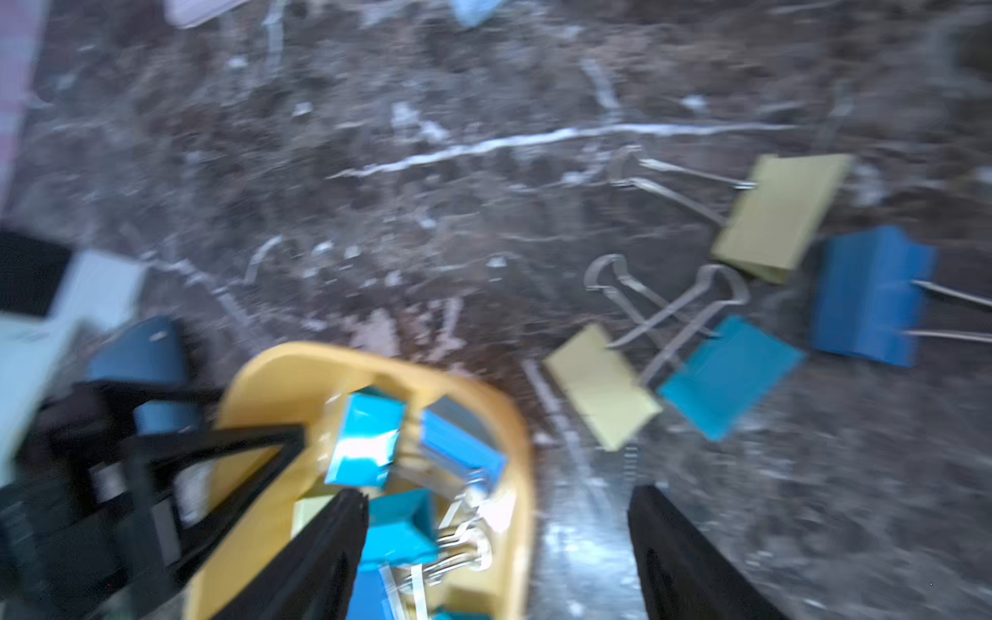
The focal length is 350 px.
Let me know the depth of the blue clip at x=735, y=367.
roughly 16.1 cm
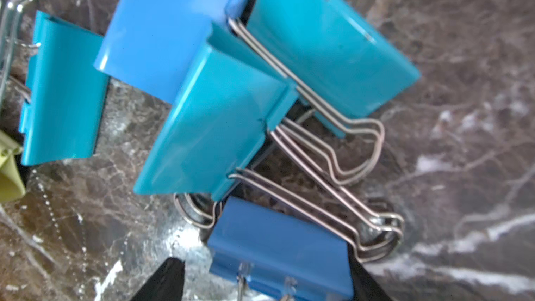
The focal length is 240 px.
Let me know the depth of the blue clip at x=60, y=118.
roughly 9.1 cm
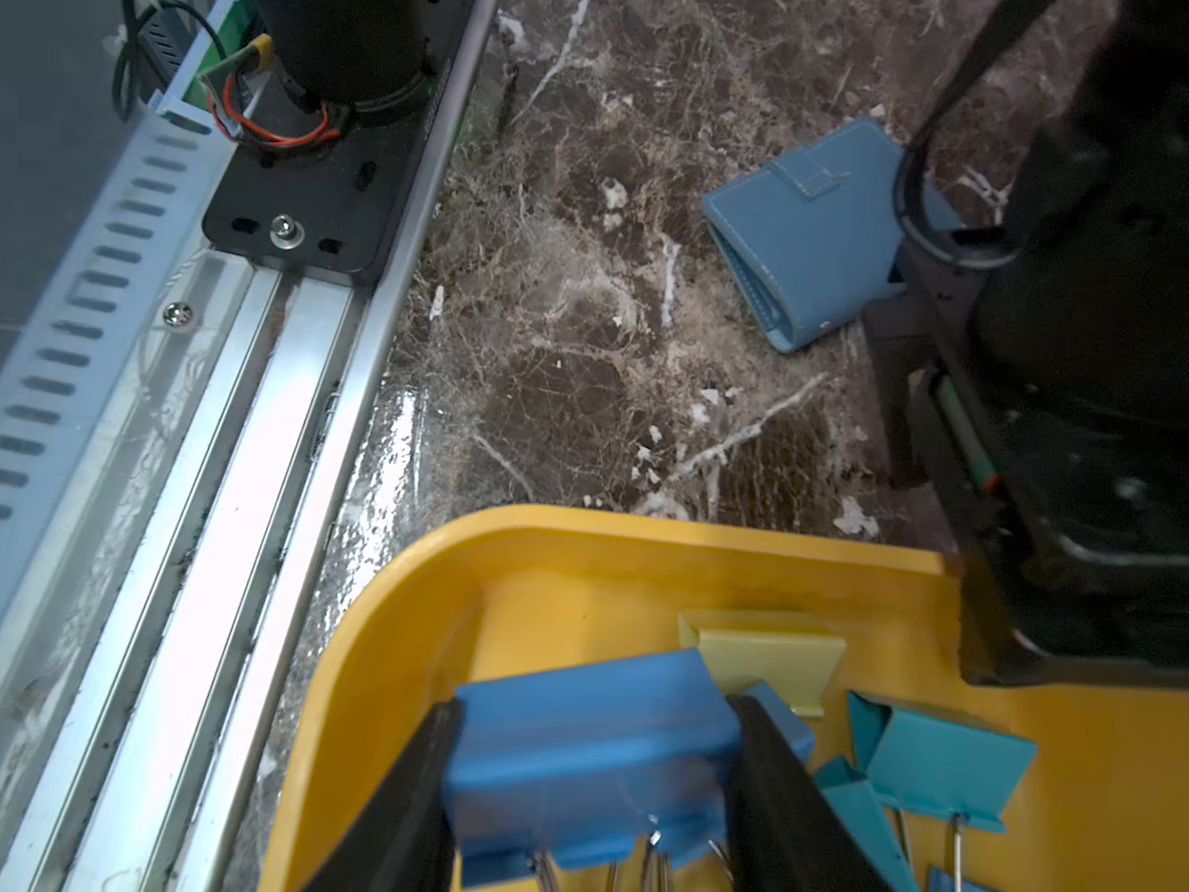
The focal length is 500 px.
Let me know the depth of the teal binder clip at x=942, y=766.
roughly 16.3 cm
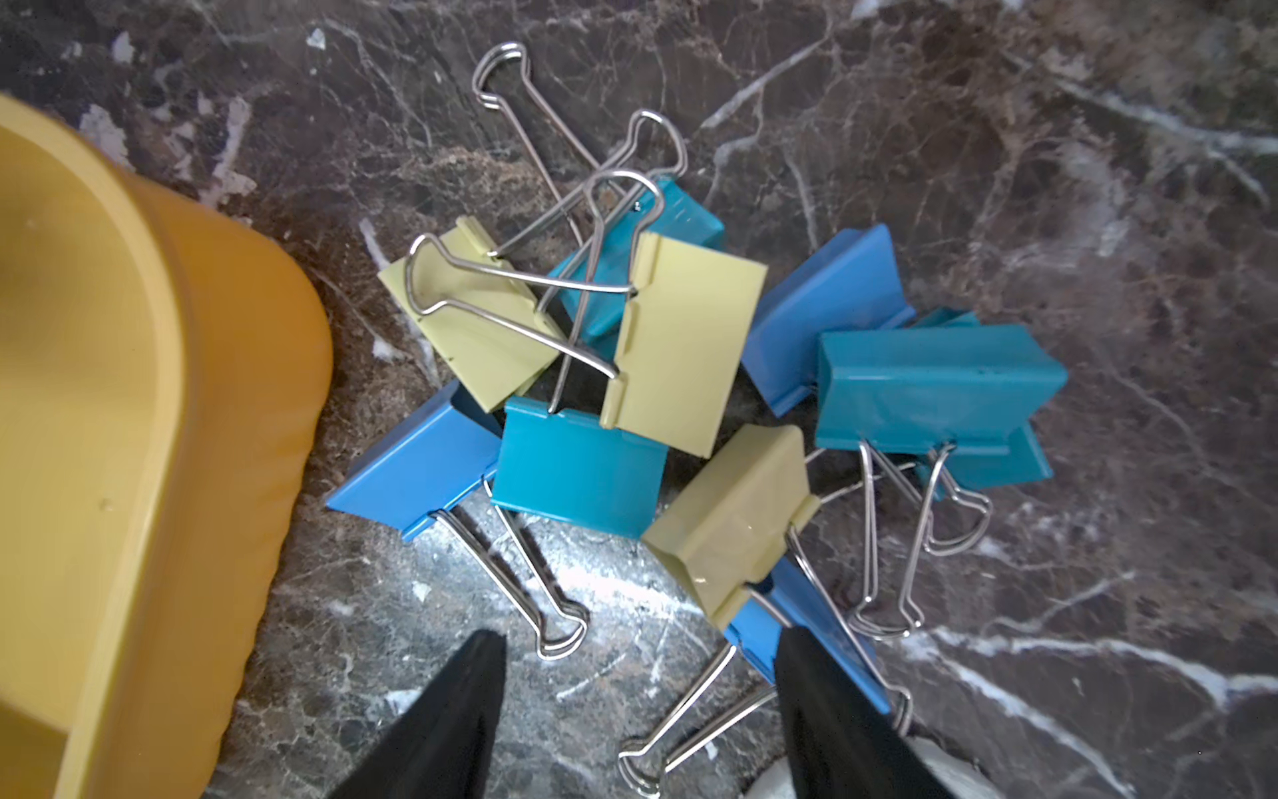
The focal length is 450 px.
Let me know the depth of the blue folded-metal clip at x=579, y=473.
roughly 13.6 cm
